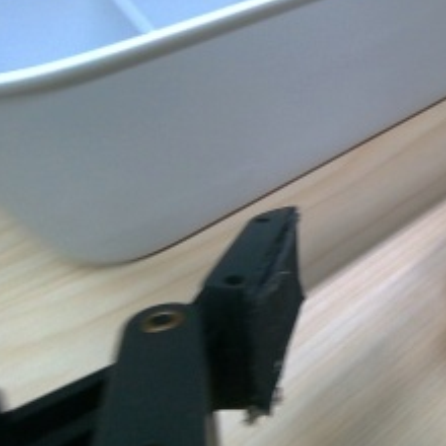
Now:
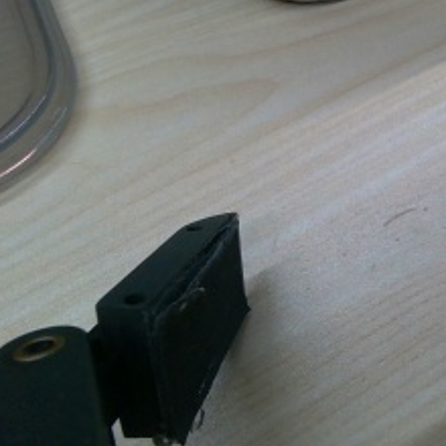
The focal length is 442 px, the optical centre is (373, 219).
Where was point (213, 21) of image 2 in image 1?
[3, 296]
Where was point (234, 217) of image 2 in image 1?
on the gripper
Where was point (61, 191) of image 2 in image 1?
out of view
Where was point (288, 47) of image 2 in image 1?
[87, 326]
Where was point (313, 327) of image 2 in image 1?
out of view
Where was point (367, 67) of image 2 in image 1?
hidden
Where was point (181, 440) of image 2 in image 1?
on the gripper
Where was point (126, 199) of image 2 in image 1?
out of view
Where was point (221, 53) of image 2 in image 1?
[7, 343]
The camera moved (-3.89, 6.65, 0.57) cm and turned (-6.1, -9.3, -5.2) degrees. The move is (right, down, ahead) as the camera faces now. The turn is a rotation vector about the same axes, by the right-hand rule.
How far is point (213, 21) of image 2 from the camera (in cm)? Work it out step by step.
Match in image 1: (3, 296)
Lens distortion: too large to triangulate
Depth by eye ≈ 14.9 cm
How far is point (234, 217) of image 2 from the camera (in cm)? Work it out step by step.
Match in image 1: it moves with the camera, so can't triangulate
Depth by eye ≈ 8.7 cm
